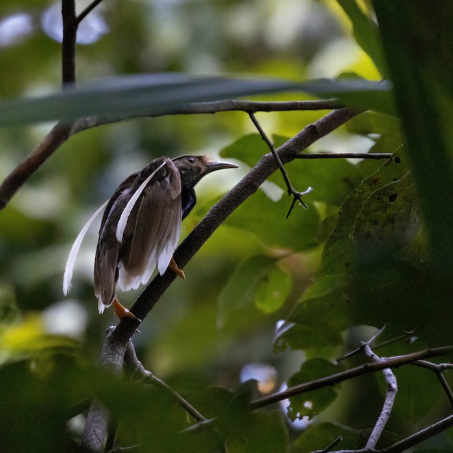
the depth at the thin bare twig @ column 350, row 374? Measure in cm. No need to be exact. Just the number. 99
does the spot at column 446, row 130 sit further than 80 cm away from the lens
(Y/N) N
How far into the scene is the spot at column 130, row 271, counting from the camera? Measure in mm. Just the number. 1418
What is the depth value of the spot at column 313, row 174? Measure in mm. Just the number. 1210
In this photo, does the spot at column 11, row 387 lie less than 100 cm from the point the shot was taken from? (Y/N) Y
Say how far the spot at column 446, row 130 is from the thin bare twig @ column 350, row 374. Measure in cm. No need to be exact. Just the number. 45
